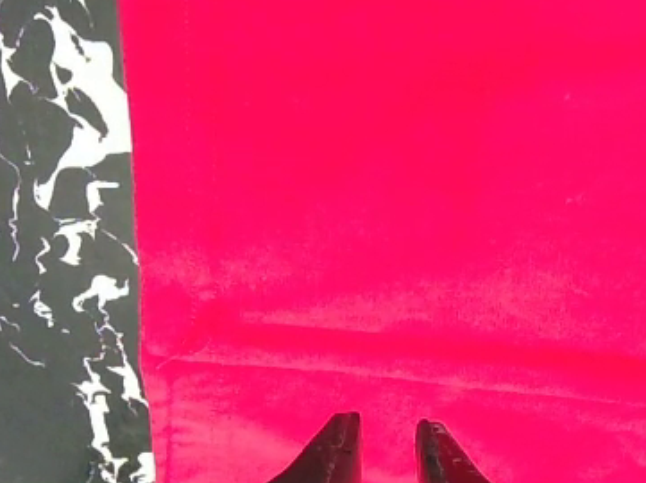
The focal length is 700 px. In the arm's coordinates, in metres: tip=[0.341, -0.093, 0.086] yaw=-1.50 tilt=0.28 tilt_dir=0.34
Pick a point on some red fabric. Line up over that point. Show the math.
Red fabric: pixel (596, 190)
Going straight down, the gripper lands at: (410, 273)
Offset right in the picture ≈ 0.050 m
Offset up in the picture ≈ 0.030 m
Picture right, in the arm's axes = (cos(yaw), sin(yaw)) = (cos(-1.50), sin(-1.50)) = (0.071, -0.997)
Picture up, in the arm's axes = (-sin(yaw), cos(yaw)) = (0.997, 0.071)
Move = offset right · picture right + offset up · picture up = 0.050 · (0.071, -0.997) + 0.030 · (0.997, 0.071) = (0.033, -0.048) m
New position = tip + move = (0.341, -0.093) + (0.033, -0.048) = (0.374, -0.141) m
Distance to move = √(0.033² + (-0.048)²) = 0.058 m
Lined up before moving (within 0.02 m)? 0.058 ≥ 0.02, so no
